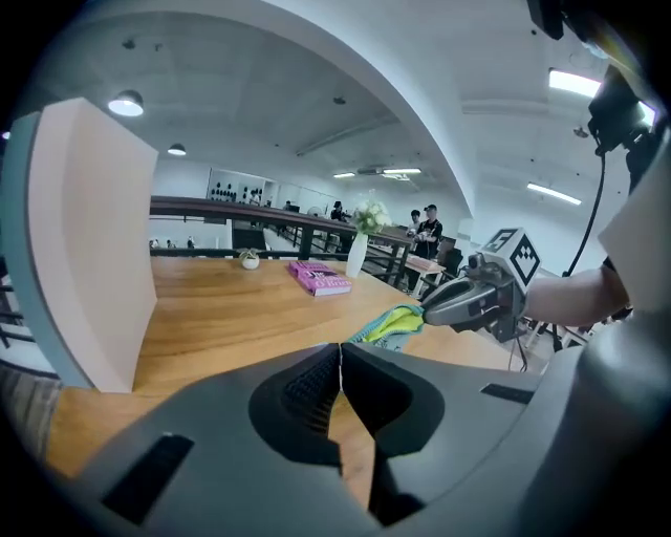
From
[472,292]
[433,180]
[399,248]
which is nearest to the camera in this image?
[472,292]

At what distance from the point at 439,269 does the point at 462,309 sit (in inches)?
81.84

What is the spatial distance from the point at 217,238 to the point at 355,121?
470.5cm

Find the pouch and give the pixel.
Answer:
(396,323)

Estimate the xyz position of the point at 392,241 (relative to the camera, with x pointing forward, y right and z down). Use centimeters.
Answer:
(143.5, 53.0, -23.3)

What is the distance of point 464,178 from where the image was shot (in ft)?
7.038

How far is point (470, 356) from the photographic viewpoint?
0.329 metres

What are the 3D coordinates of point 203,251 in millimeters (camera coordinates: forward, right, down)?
(596, -605, -69)

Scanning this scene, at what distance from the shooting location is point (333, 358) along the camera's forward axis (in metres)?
0.095

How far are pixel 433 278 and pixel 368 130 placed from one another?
3342 mm

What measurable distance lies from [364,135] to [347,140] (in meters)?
0.560

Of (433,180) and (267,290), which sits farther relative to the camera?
(433,180)

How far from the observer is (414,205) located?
4.496 m

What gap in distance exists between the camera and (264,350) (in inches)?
9.64

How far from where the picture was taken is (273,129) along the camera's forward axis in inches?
129.01

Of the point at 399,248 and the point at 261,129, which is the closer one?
the point at 399,248

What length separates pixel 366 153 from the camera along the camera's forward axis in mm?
4009

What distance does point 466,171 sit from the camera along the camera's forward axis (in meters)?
2.095
